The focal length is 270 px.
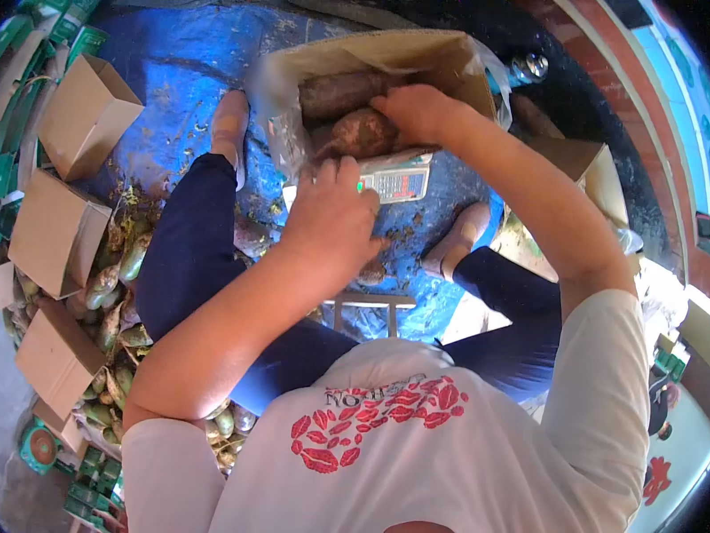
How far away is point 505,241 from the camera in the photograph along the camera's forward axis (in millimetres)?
685

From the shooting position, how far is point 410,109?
0.255 metres

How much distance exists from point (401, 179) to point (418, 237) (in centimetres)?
17.1

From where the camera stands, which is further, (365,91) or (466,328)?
(466,328)

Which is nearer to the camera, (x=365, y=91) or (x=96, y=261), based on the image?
(x=365, y=91)

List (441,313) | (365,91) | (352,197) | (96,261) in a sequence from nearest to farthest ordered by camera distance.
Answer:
(352,197), (365,91), (96,261), (441,313)

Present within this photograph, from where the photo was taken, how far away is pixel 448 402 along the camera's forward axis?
221 millimetres

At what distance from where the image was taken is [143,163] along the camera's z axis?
0.502 meters

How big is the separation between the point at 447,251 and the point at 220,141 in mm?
566

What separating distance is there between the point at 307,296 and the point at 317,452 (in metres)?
0.129

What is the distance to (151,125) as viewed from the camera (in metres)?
0.474

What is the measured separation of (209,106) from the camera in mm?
491

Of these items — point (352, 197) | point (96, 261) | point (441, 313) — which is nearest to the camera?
point (352, 197)

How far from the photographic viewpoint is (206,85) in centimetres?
46.5

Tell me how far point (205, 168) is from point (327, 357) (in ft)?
1.142

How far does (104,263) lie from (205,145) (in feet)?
1.343

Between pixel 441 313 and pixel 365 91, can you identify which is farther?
pixel 441 313

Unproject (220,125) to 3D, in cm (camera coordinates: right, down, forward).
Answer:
(-28.1, -30.5, 47.8)

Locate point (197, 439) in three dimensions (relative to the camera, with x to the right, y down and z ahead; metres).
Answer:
(-0.145, 0.161, 0.186)

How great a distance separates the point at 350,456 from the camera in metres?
0.187

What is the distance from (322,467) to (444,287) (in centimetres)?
64.0

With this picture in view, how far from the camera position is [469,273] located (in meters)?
0.579

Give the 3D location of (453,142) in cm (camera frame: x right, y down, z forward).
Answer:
(9.8, -12.2, 23.7)
